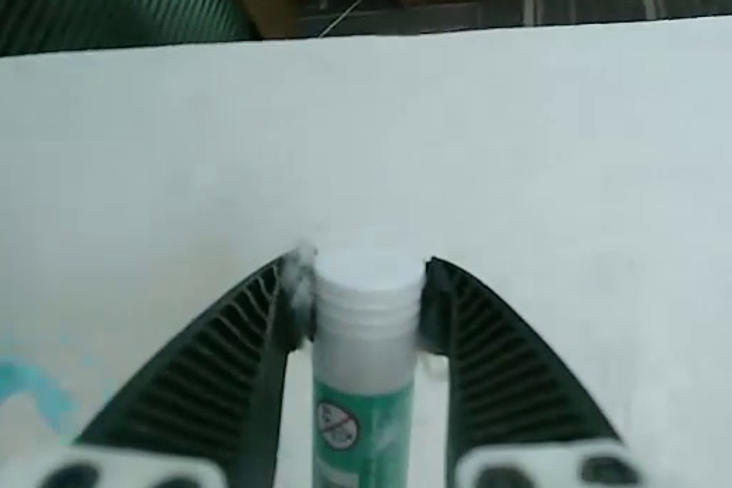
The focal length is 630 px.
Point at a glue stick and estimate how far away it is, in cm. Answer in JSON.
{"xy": [367, 291], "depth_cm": 11.9}
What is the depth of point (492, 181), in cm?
40.5
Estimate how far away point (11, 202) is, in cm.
49.9
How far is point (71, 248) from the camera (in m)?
0.463
